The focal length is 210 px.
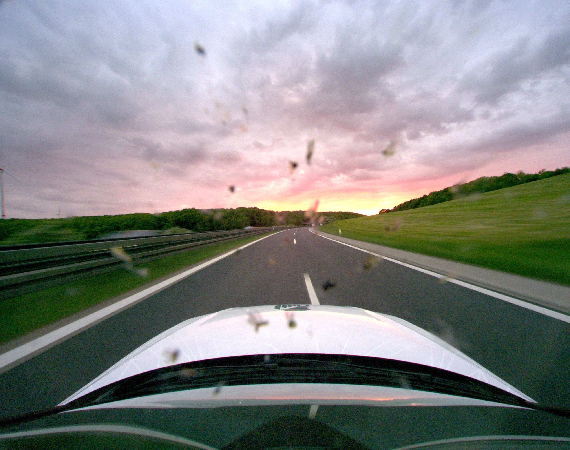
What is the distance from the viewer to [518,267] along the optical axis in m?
6.42

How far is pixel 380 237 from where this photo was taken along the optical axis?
2048 centimetres

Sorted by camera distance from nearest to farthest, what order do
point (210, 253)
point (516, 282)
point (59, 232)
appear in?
point (516, 282) → point (210, 253) → point (59, 232)

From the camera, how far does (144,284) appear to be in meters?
5.53

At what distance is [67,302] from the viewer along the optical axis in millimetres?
4074

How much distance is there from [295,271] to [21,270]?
22.6ft

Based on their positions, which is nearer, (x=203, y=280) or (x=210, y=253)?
(x=203, y=280)

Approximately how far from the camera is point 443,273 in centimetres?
661

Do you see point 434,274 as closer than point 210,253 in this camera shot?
Yes

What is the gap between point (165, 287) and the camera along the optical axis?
535cm

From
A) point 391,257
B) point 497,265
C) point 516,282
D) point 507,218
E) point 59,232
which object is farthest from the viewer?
point 507,218

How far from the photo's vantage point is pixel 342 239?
74.1 feet

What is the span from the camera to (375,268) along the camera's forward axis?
7.32 m

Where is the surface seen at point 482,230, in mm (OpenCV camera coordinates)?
(18741, 628, 20683)

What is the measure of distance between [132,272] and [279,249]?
27.5 feet

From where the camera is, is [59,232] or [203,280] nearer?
[203,280]

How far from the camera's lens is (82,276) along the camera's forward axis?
14.3ft

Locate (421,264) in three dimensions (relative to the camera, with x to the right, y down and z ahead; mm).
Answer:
(4958, 1508, 7967)

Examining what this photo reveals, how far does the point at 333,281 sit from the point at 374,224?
4986 cm

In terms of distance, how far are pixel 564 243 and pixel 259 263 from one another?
1347 cm

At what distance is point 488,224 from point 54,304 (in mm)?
32999

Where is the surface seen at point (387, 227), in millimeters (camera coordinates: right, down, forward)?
(18032, 780, 39222)

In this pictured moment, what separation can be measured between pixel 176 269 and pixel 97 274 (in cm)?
274
